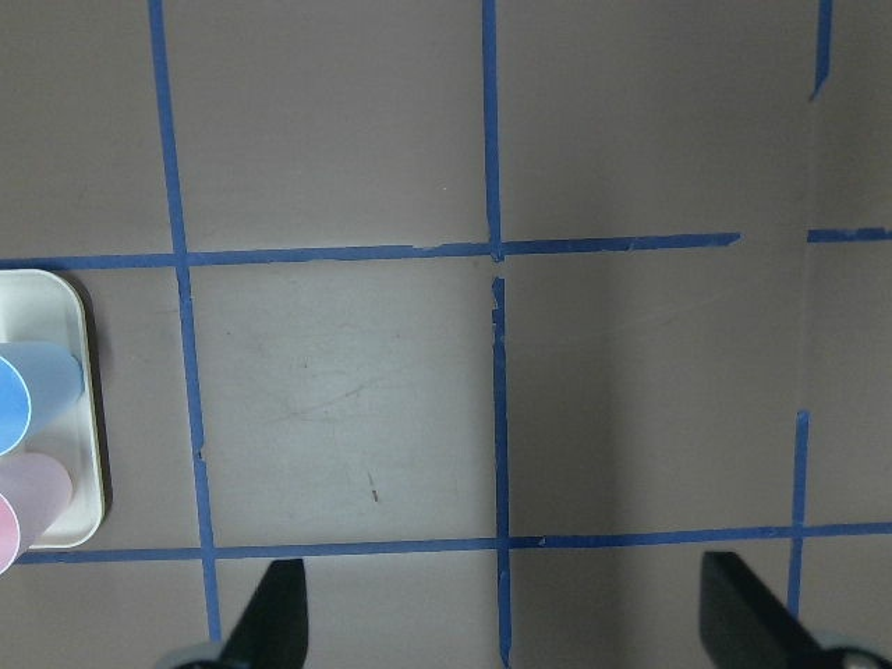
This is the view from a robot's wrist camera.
Does the cup located at (42,379) lie left or right of the jaws?
Options: left | right
left
